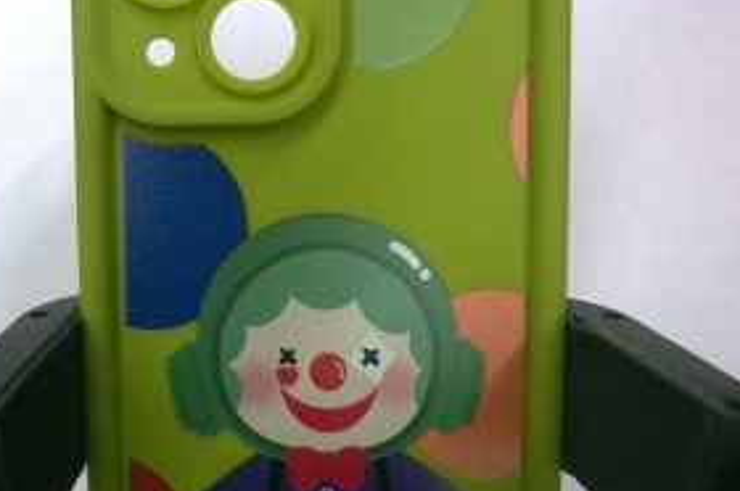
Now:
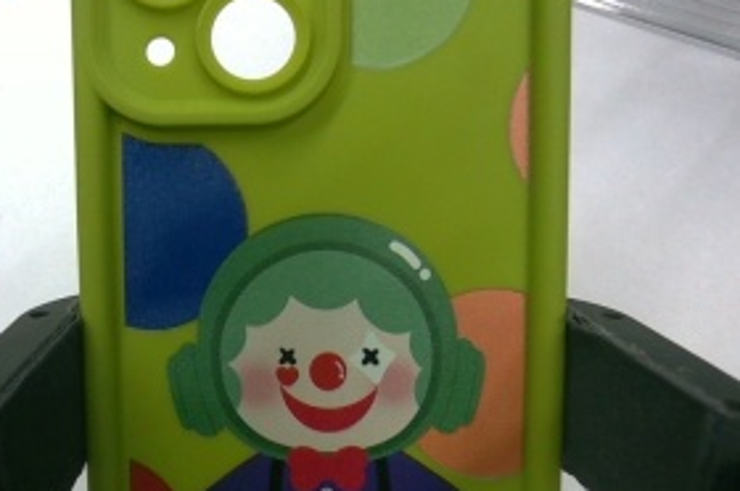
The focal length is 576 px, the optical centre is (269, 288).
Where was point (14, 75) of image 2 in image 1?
out of view
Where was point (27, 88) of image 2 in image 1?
out of view
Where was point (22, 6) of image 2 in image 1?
out of view
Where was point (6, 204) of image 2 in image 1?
out of view
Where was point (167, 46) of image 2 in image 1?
moved
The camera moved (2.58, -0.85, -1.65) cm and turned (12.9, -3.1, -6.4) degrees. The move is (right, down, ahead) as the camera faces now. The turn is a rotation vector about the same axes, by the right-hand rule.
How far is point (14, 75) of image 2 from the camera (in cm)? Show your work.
In image 1: out of view, so can't triangulate
Depth ~ 29.1 cm
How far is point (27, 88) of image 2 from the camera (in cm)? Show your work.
In image 1: out of view, so can't triangulate
Depth ~ 28.4 cm
